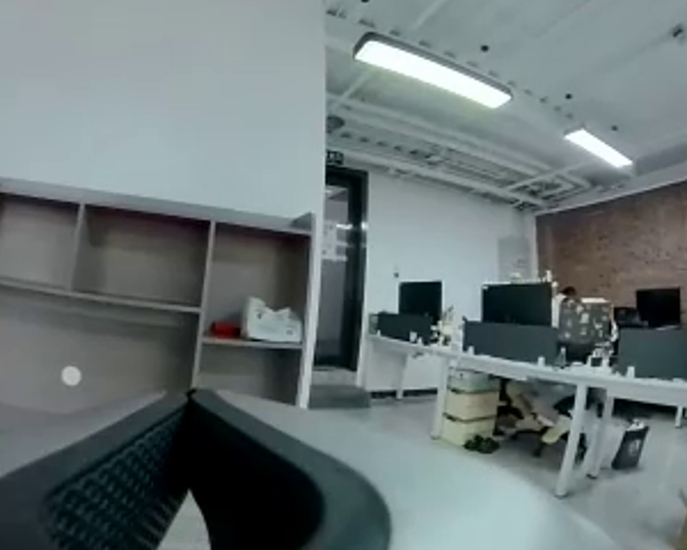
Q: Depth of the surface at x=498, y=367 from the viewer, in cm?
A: approx. 266.0 cm
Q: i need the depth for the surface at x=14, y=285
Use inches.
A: approx. 21.6 in
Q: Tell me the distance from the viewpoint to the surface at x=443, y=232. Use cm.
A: approx. 486.5 cm
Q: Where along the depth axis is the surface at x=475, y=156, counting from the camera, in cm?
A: approx. 423.0 cm
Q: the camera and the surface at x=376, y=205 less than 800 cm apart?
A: yep
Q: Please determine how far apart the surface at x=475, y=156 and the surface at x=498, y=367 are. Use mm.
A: approx. 2600 mm
